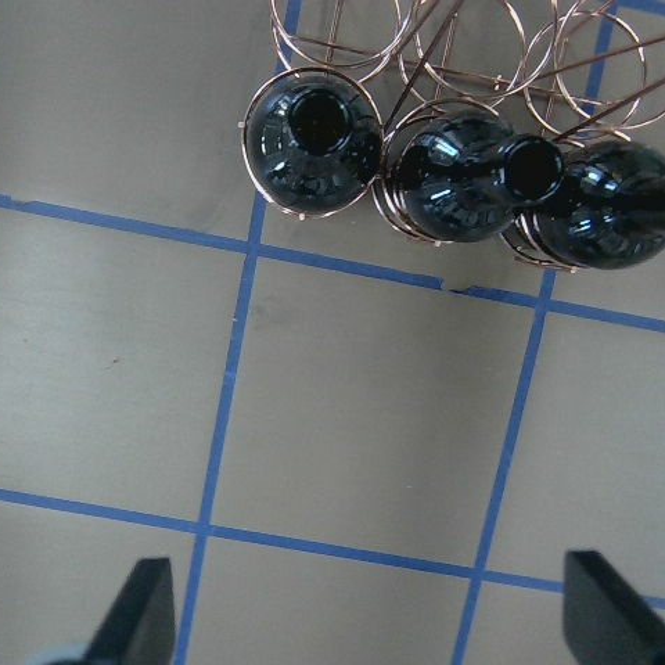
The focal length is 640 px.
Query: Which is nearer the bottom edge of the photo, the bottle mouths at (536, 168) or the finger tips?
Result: the finger tips
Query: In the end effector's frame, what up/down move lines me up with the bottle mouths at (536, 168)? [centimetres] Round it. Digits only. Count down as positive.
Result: -12
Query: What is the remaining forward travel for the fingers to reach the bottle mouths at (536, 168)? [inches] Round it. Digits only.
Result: 4
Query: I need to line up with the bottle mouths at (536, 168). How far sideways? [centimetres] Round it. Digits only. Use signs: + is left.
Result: -8
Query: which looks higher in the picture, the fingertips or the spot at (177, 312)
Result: the spot at (177, 312)
